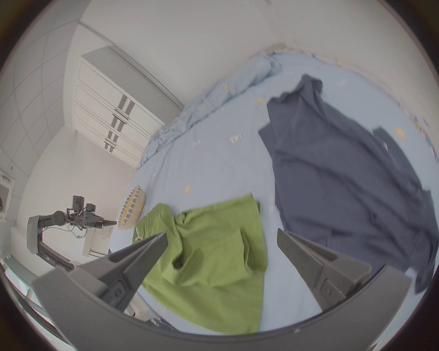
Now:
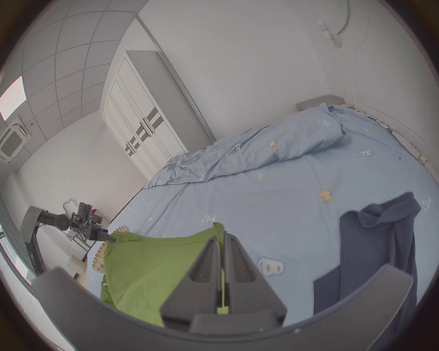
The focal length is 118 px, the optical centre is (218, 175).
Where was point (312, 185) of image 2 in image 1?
[252, 100]
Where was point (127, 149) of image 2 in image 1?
[106, 146]
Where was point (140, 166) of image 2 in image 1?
[124, 157]
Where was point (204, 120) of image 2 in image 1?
[171, 93]
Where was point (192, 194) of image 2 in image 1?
[180, 141]
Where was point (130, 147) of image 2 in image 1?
[109, 143]
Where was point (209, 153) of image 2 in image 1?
[184, 113]
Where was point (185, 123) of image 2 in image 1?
[155, 100]
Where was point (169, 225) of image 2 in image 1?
[170, 164]
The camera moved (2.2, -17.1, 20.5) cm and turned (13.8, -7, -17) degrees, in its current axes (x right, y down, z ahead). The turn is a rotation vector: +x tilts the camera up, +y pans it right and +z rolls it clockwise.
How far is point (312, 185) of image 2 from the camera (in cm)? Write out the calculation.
Same point in image 1: (252, 100)
Lens distortion: too large to triangulate
Depth by eye ≈ 25.7 cm
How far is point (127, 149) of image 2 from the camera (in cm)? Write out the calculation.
Same point in image 1: (106, 146)
Lens distortion: too large to triangulate
Depth by eye ≈ 185.9 cm
